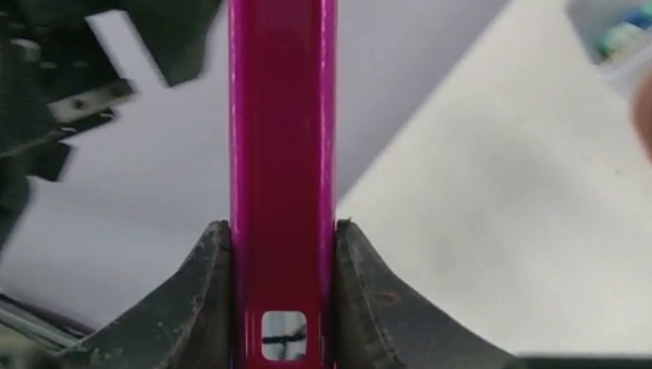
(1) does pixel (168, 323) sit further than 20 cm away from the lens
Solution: no
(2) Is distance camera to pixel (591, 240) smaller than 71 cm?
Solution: yes
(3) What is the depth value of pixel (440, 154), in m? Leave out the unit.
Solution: 0.620
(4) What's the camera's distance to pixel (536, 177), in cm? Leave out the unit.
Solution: 48.9
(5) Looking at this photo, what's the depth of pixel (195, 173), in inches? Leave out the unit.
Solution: 30.0
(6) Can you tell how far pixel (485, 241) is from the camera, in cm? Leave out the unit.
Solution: 49.8
